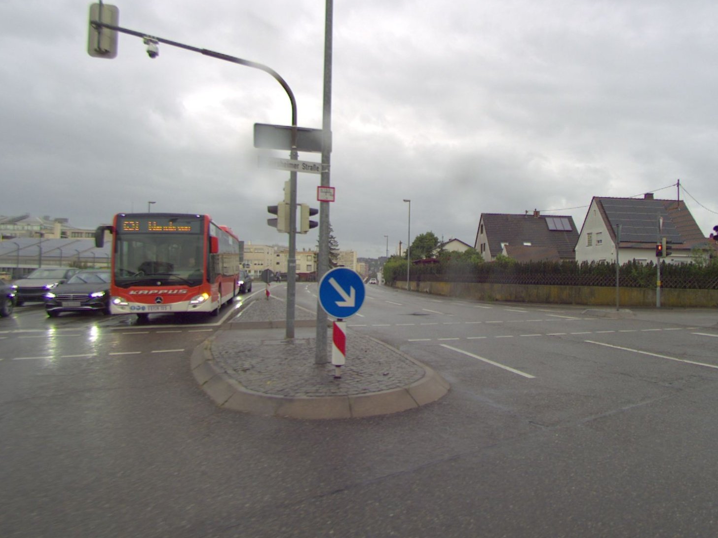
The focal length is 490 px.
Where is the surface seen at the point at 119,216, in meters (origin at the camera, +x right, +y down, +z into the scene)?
(-6.34, -1.36, 13.32)

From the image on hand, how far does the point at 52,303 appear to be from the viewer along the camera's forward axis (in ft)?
52.1

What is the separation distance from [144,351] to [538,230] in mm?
63331

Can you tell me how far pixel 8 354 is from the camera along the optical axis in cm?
860

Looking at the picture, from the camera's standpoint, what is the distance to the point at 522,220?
218 ft

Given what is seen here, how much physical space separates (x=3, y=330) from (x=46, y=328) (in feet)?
3.15

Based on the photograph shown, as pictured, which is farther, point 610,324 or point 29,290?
point 29,290

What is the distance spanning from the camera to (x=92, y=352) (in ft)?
28.3

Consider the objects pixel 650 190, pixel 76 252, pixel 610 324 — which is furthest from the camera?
pixel 650 190

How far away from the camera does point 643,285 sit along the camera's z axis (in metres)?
22.8

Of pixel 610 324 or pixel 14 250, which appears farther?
pixel 14 250

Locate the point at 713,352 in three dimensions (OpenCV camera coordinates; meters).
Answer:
(6.08, 1.38, 8.16)

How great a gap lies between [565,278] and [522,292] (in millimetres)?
2488

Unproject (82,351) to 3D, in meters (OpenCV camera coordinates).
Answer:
(-4.82, 1.38, 8.81)

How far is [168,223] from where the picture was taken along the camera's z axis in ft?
44.3

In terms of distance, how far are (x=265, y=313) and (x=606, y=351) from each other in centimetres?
926

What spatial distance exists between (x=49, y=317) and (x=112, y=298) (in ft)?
12.4

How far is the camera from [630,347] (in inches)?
346

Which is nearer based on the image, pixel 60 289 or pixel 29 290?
pixel 60 289

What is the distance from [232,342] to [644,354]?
23.0 ft

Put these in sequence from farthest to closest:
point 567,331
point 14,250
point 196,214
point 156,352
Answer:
point 14,250
point 196,214
point 567,331
point 156,352

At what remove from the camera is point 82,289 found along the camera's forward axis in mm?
16050

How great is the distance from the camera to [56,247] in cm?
3439
